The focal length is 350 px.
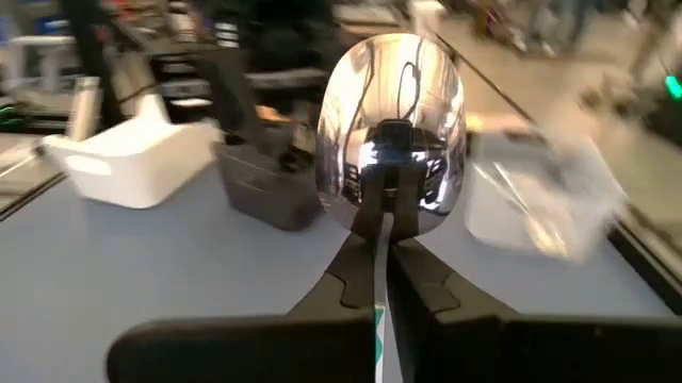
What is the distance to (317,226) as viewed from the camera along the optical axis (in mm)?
418

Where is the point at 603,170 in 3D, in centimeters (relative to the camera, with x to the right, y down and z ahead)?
(28.8, -2.1, 37.8)

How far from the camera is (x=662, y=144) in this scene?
2558 mm

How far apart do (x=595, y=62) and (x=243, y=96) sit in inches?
194.67

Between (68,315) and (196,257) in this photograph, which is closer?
(68,315)

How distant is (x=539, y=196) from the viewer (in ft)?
1.124

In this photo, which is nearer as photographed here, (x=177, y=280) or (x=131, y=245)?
(x=177, y=280)

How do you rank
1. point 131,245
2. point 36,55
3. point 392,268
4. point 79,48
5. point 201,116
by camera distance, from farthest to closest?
point 36,55 > point 79,48 > point 131,245 > point 201,116 > point 392,268

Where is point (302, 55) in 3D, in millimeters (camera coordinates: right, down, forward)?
(-27, -95, 246)

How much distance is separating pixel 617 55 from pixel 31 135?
4.931 m

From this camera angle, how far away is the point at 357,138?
8.8 centimetres

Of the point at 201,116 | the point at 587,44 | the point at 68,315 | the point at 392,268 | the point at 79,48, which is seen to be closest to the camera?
the point at 392,268

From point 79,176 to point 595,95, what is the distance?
13.177 feet

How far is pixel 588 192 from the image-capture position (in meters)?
0.411

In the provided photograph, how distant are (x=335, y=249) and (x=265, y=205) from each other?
0.093m

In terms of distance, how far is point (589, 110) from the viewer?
307.6cm

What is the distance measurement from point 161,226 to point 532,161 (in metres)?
0.517

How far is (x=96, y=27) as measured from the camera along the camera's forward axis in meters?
0.509

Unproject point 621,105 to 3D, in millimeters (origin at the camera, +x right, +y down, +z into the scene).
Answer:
(2455, -738, 3013)

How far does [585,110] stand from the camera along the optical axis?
10.119 feet

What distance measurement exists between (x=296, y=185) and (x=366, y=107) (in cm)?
27.8

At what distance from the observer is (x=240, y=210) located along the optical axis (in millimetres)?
435

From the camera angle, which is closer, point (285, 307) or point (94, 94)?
point (285, 307)
